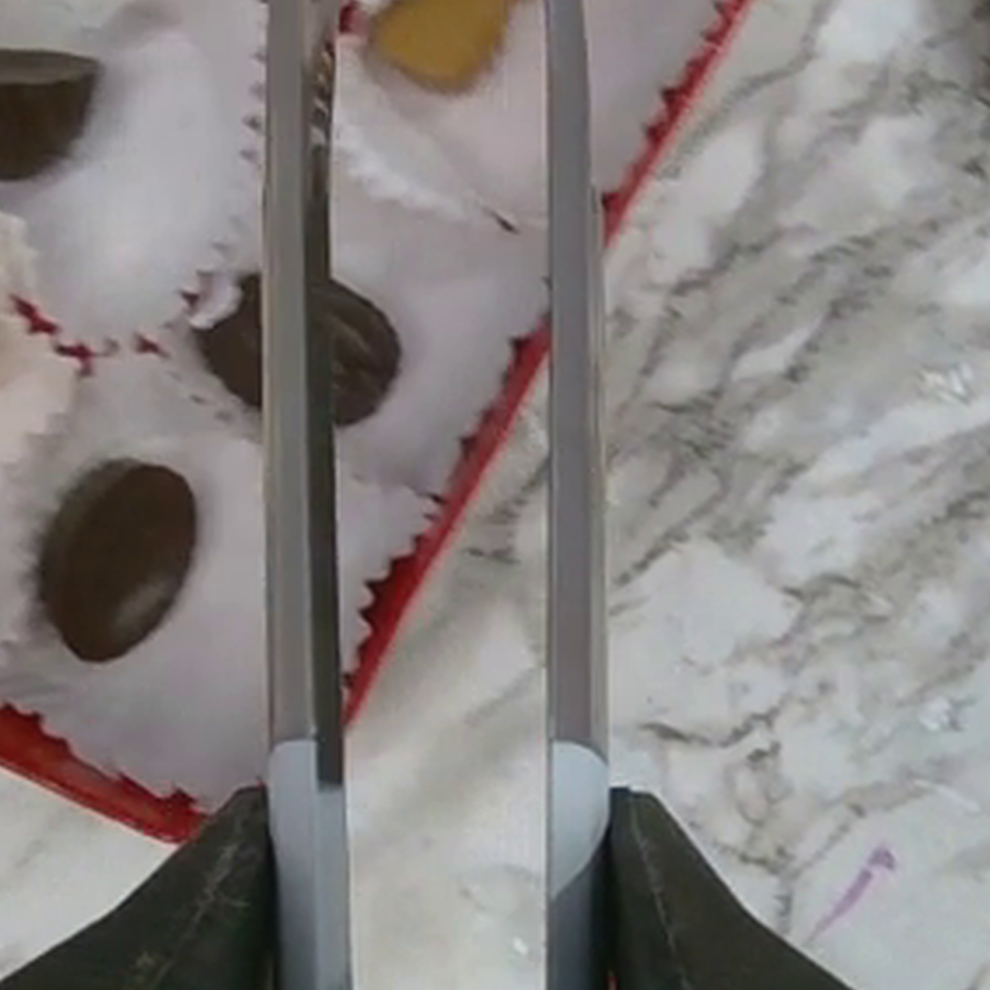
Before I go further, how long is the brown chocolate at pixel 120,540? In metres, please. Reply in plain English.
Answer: The span of the brown chocolate at pixel 120,540 along its longest direction is 0.035m.
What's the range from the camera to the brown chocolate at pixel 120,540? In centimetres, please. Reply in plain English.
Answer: In camera coordinates, the brown chocolate at pixel 120,540 has a depth of 26.5cm.
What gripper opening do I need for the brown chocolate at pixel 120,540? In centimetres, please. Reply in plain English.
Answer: To grasp the brown chocolate at pixel 120,540, the gripper must open about 2.5cm.
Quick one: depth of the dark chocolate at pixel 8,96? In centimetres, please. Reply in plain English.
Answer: The dark chocolate at pixel 8,96 is at a depth of 25.4cm.
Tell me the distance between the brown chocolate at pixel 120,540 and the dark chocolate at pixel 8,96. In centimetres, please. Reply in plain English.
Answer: The distance from the brown chocolate at pixel 120,540 to the dark chocolate at pixel 8,96 is 7.7cm.
